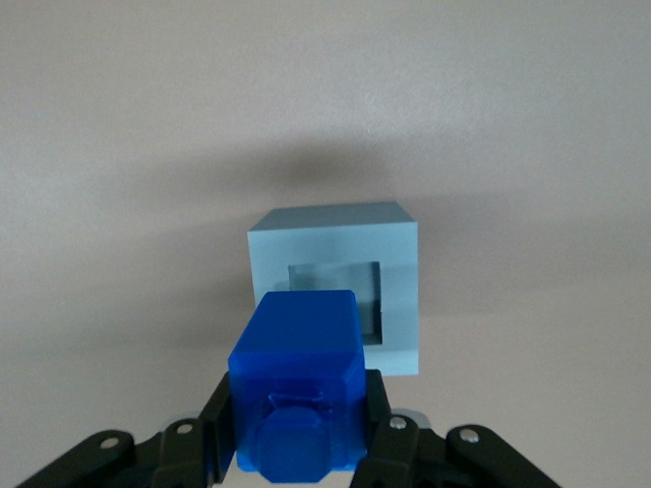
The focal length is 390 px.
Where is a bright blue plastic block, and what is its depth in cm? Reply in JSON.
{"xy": [297, 373], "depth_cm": 13.2}
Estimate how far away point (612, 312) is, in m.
0.297
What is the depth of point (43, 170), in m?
0.284
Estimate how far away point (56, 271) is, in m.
0.301
